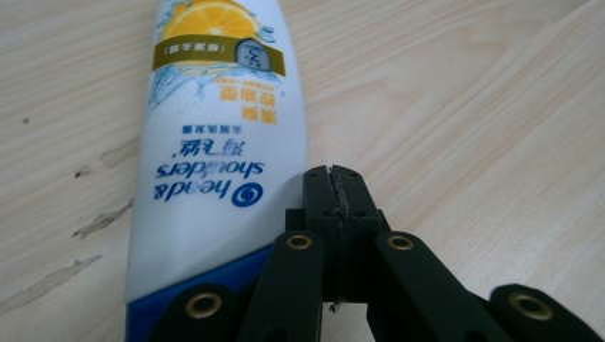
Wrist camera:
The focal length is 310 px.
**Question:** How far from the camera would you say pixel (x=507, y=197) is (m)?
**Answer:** Depth: 0.15 m.

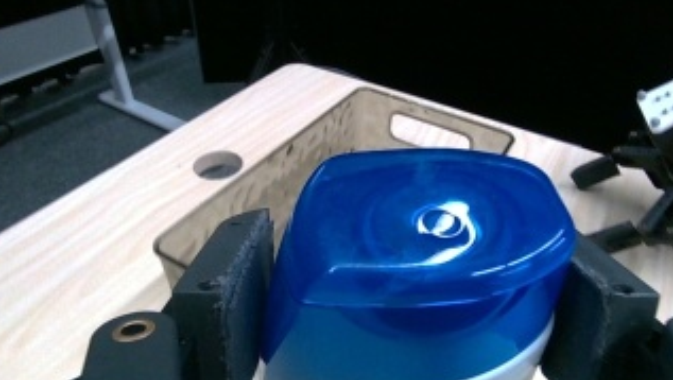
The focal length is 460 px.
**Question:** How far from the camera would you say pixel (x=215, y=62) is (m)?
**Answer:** Depth: 1.78 m.

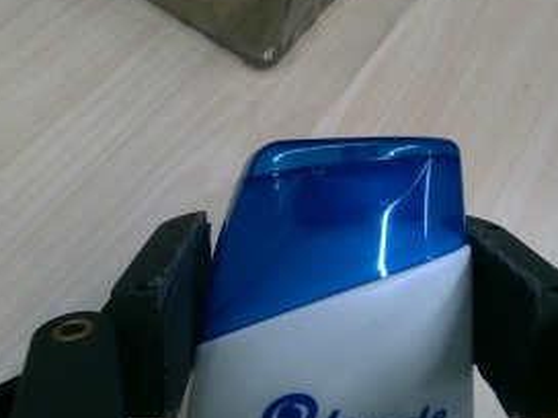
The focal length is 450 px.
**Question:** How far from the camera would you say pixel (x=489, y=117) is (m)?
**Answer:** Depth: 0.21 m.

